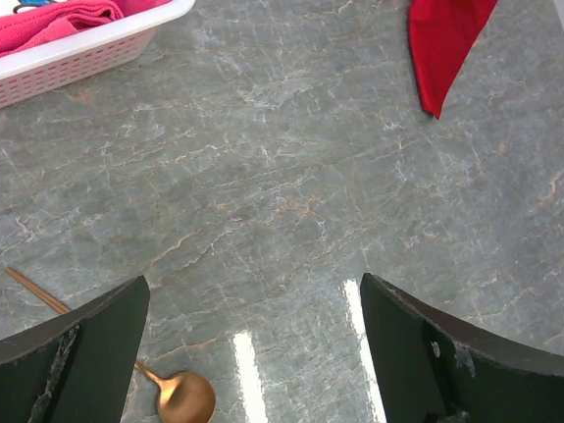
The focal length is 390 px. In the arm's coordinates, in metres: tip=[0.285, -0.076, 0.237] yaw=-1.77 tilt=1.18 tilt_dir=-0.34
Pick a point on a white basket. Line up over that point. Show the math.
White basket: pixel (54, 71)
Where the gripper would land: (176, 321)
Error right in the image ≈ -0.120 m
Error up in the image ≈ 0.195 m
Image right, in the arm's axes = (cos(yaw), sin(yaw)) = (cos(-1.77), sin(-1.77)) = (-0.198, -0.980)
Image up, in the arm's axes = (-sin(yaw), cos(yaw)) = (0.980, -0.198)
Move = error right × image right + error up × image up = -0.120 × (-0.198, -0.980) + 0.195 × (0.980, -0.198) = (0.215, 0.079) m
New position = tip + move = (0.285, -0.076) + (0.215, 0.079) = (0.500, 0.003) m
Length of the move = √(0.215² + 0.079²) = 0.229 m
Already lined up (within 0.02 m)? 0.229 ≥ 0.02, so no
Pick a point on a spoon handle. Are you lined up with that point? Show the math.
Spoon handle: pixel (39, 290)
Where the gripper would land: (176, 321)
Error right in the image ≈ -0.117 m
Error up in the image ≈ 0.023 m
Image right, in the arm's axes = (cos(yaw), sin(yaw)) = (cos(-1.77), sin(-1.77)) = (-0.198, -0.980)
Image up, in the arm's axes = (-sin(yaw), cos(yaw)) = (0.980, -0.198)
Move = error right × image right + error up × image up = -0.117 × (-0.198, -0.980) + 0.023 × (0.980, -0.198) = (0.046, 0.110) m
New position = tip + move = (0.285, -0.076) + (0.046, 0.110) = (0.331, 0.034) m
Length of the move = √(0.046² + 0.110²) = 0.119 m
Lined up (within 0.02 m)? 0.119 ≥ 0.02, so no
